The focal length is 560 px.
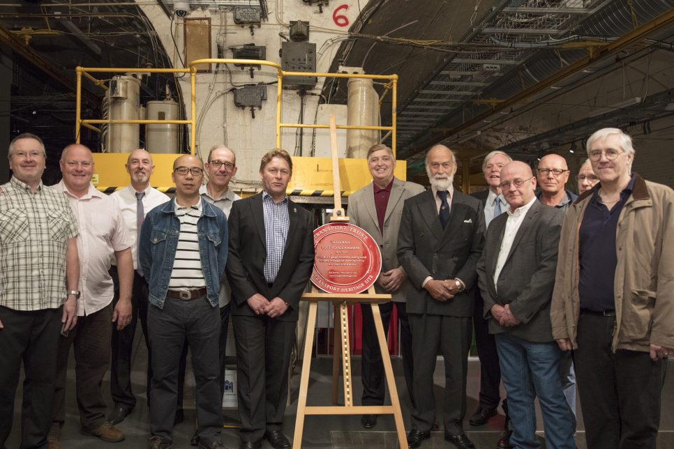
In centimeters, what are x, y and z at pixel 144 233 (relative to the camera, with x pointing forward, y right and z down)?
(390, -134, 7)

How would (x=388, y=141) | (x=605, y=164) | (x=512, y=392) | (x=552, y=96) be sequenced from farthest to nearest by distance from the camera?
(x=388, y=141)
(x=552, y=96)
(x=512, y=392)
(x=605, y=164)

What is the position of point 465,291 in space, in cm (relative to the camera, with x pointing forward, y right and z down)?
(390, 89, 47)

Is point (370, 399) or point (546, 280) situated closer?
point (546, 280)

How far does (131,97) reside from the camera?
6699mm

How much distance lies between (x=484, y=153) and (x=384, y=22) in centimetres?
1064

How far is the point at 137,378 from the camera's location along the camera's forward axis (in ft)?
19.0

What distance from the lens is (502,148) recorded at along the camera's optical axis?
16293 millimetres

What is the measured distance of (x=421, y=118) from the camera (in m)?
14.2

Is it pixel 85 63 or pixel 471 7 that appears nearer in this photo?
pixel 471 7

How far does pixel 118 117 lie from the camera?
262 inches

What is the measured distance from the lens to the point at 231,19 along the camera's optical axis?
7.01m

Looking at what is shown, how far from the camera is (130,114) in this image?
669 centimetres

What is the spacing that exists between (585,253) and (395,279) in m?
1.52

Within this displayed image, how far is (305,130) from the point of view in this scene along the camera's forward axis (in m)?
6.89

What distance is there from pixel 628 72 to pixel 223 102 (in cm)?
908

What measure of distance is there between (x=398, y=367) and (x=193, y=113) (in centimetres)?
358

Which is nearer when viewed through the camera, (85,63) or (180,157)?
(180,157)

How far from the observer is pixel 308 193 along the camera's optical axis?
5637mm

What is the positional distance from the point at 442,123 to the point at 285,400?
40.0 ft

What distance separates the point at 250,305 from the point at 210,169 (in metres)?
1.07

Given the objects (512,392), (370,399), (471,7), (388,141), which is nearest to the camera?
(512,392)

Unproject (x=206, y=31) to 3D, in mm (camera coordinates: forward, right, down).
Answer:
(6830, -1579, -2338)
